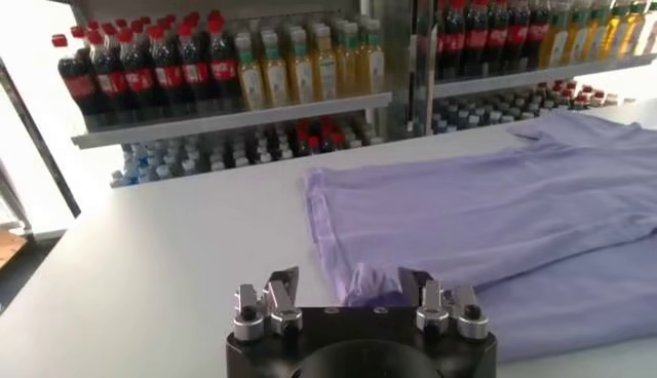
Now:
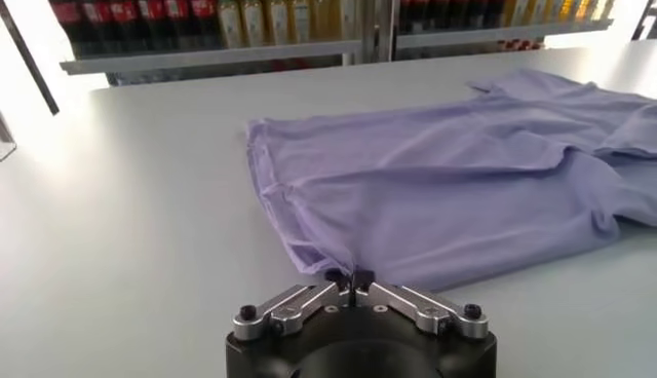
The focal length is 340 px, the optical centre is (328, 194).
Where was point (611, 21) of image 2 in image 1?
[654, 55]
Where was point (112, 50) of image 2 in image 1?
[127, 120]
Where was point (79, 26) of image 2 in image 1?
[93, 98]
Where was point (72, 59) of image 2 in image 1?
[84, 132]
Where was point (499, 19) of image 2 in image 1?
[536, 61]
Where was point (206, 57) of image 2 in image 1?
[227, 121]
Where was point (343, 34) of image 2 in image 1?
[372, 88]
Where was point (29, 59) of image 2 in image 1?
[39, 138]
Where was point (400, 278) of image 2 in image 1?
out of view
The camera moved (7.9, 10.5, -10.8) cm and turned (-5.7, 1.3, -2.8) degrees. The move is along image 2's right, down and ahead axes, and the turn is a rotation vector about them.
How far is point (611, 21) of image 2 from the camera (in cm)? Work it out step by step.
Match in image 1: (654, 55)
Lens distortion: small
Corrected for the turn = (654, 55) rotated by (5.7, -1.3, 2.8) degrees = (661, 34)
Parallax in x = 661 - 611 = 50 px
Pixels from centre = 661 - 328 = 333 px
Depth = (focal length * move right - pixels from centre * move ahead) / parallax = (340 * 7.9 - 333 * (-10.8)) / 50 = (2686 - (-3596.4)) / 50 = 6282.4 / 50 = 125.6 cm
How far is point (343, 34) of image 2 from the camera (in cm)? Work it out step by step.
Match in image 1: (372, 88)
Lens distortion: small
Corrected for the turn = (372, 88) rotated by (5.7, -1.3, 2.8) degrees = (372, 52)
Parallax in x = 372 - 343 = 29 px
Pixels from centre = 372 - 328 = 44 px
Depth = (focal length * move right - pixels from centre * move ahead) / parallax = (340 * 7.9 - 44 * (-10.8)) / 29 = (2686 - (-475.2)) / 29 = 3161.2 / 29 = 109.0 cm
